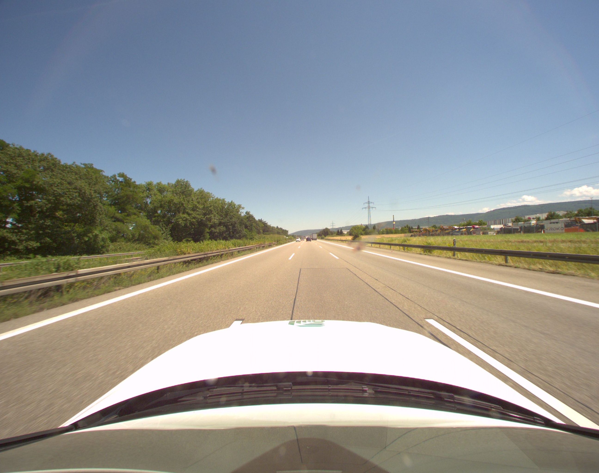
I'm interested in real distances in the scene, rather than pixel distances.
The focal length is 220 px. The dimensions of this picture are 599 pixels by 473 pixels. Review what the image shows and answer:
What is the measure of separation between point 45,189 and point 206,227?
4164 cm

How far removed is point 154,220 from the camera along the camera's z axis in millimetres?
57868

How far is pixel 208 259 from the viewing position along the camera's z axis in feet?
48.8

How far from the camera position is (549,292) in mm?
5790

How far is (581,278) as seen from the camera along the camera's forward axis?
24.5 feet

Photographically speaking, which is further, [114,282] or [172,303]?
[114,282]

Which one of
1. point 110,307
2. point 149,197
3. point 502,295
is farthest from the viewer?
point 149,197

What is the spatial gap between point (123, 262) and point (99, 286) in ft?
5.58

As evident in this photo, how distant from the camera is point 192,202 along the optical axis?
211 feet

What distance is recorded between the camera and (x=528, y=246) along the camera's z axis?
14.3 meters

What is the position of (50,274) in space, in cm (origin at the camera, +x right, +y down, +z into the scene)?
(-704, 107, 622)

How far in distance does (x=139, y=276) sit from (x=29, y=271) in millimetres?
2571

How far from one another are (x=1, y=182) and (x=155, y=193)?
41559mm

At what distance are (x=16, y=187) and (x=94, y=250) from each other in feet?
39.4

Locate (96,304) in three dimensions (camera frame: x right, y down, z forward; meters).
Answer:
(-4.89, 1.62, 5.29)

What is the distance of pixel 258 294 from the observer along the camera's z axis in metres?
6.05

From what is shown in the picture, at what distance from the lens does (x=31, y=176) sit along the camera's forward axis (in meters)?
24.6

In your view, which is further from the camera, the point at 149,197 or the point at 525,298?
the point at 149,197

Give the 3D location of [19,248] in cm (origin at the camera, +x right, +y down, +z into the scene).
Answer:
(-3074, 141, 2425)

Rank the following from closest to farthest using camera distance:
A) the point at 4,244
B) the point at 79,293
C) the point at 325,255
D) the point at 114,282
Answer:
1. the point at 79,293
2. the point at 114,282
3. the point at 325,255
4. the point at 4,244

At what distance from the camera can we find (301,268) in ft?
37.3

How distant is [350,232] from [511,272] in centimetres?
5455

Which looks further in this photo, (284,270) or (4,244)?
(4,244)
